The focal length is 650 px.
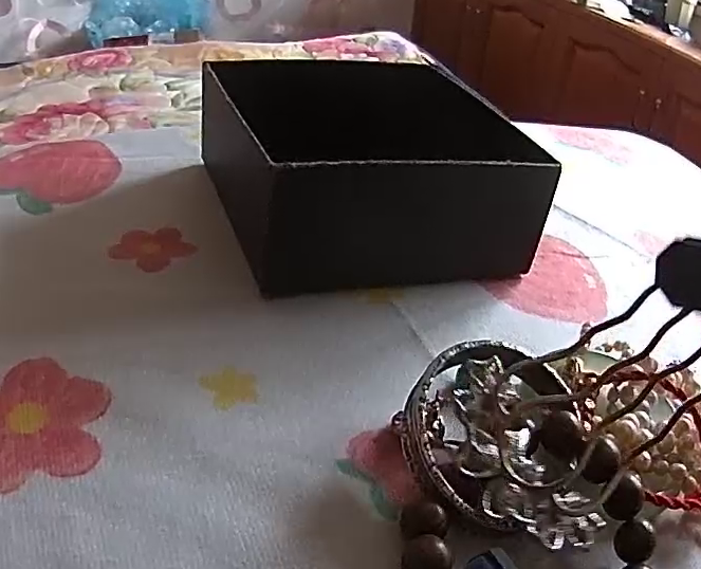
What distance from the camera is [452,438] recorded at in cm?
19.3

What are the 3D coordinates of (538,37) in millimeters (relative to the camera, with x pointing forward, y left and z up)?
(1769, -577, 724)

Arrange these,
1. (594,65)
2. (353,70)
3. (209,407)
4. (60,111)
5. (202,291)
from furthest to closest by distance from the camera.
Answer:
(594,65)
(60,111)
(353,70)
(202,291)
(209,407)

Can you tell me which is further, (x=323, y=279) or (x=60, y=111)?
(x=60, y=111)

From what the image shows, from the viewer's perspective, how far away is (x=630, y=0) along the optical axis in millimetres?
1663

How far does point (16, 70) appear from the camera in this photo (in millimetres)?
1223

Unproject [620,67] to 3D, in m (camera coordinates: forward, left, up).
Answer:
(1.521, -0.716, 0.567)

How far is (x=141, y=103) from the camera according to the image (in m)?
1.15

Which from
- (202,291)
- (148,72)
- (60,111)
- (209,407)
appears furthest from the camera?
(148,72)

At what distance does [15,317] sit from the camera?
0.22 meters

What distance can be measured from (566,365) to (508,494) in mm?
70

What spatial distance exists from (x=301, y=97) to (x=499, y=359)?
18.9cm

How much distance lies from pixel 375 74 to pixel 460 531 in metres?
0.25

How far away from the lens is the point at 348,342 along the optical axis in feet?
0.78

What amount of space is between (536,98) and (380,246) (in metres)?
1.76

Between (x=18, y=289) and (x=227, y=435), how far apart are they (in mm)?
112

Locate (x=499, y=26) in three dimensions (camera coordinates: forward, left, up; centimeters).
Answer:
(191.9, -50.0, 81.2)

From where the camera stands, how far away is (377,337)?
0.24 meters

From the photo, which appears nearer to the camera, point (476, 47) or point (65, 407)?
point (65, 407)

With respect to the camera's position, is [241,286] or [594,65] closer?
[241,286]

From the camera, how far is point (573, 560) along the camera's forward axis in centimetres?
17.5

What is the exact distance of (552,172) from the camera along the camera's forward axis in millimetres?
262
